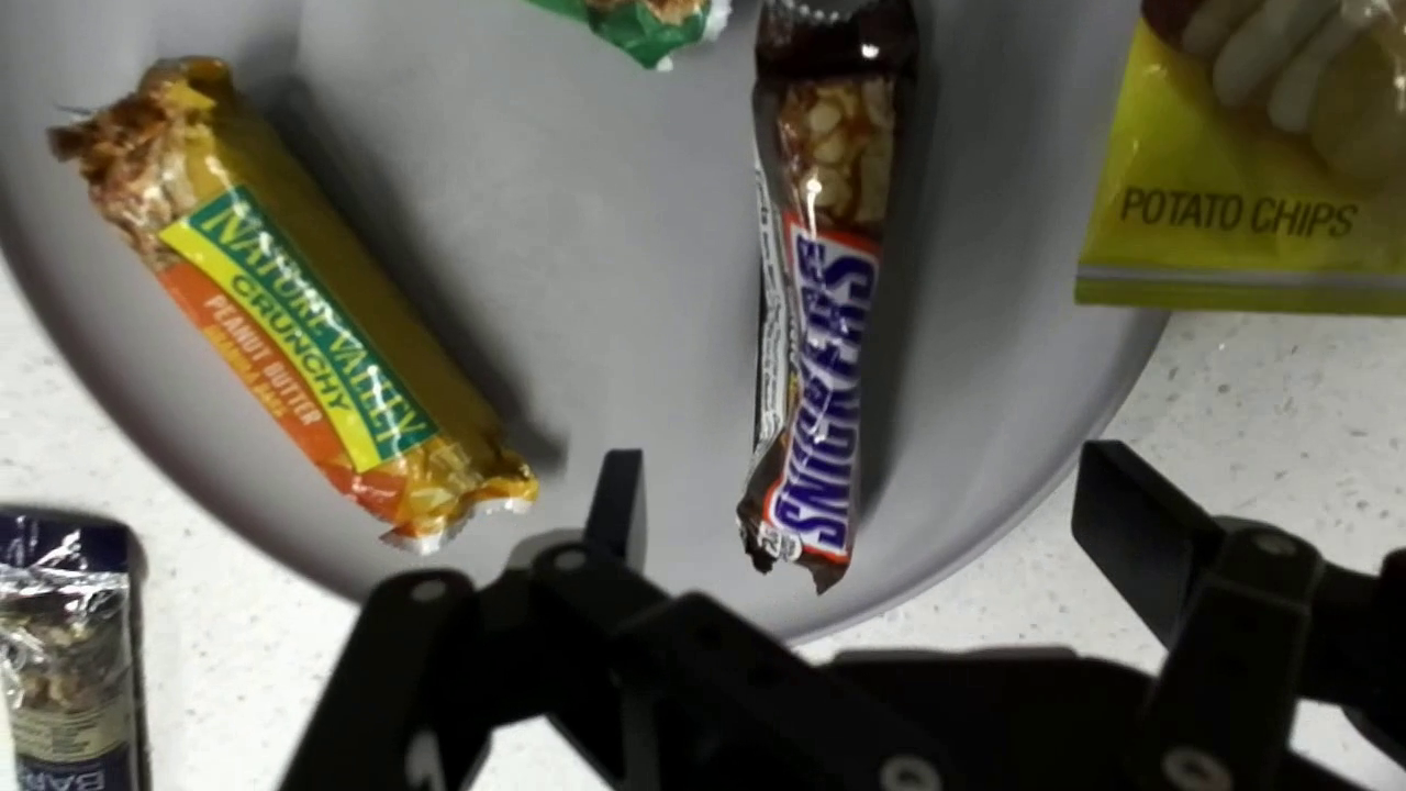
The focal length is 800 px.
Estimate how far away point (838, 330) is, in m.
0.162
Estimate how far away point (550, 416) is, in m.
0.212
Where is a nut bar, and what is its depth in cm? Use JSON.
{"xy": [837, 51], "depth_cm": 14.8}
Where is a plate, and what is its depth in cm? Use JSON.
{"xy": [534, 168], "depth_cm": 18.2}
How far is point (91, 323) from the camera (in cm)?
19.6
